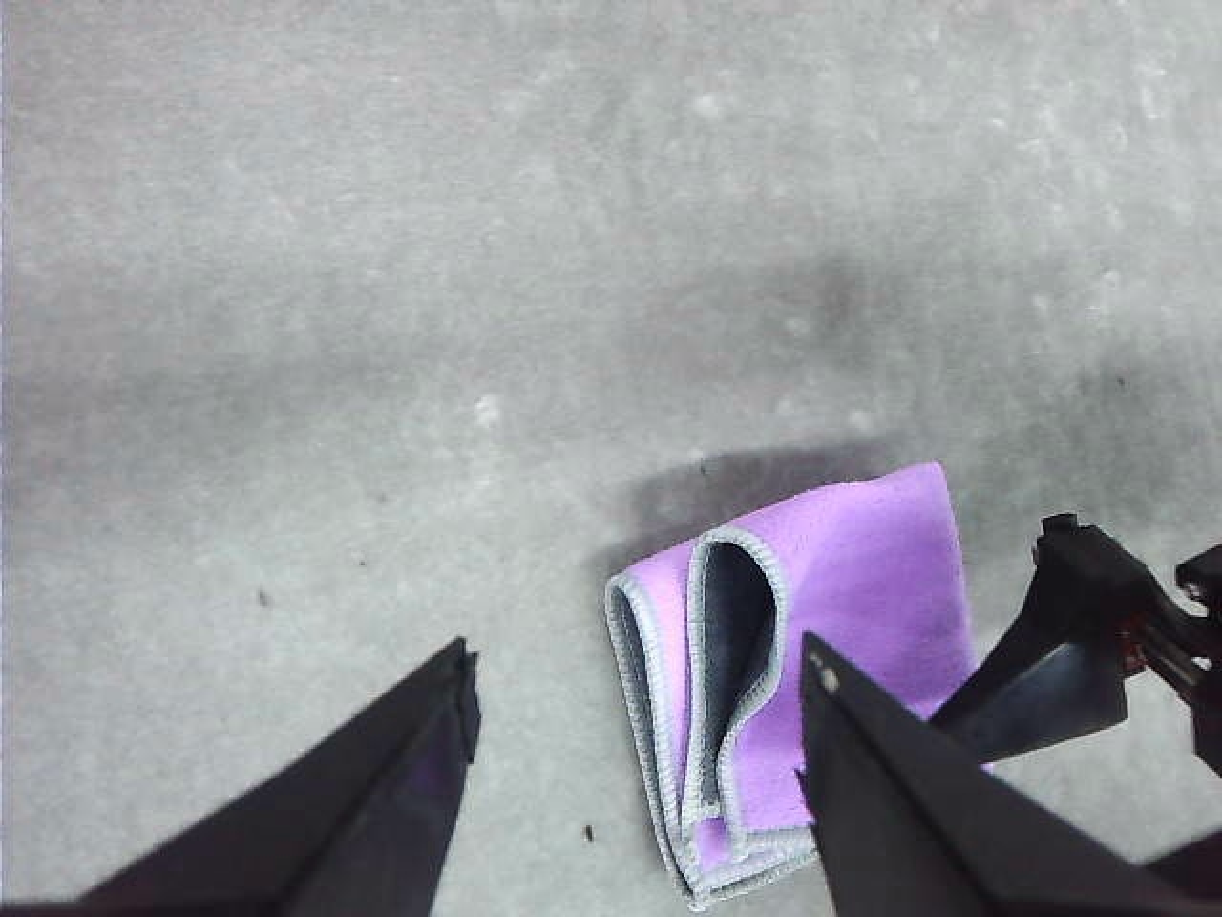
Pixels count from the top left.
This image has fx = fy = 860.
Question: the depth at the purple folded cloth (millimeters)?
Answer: 276 millimeters

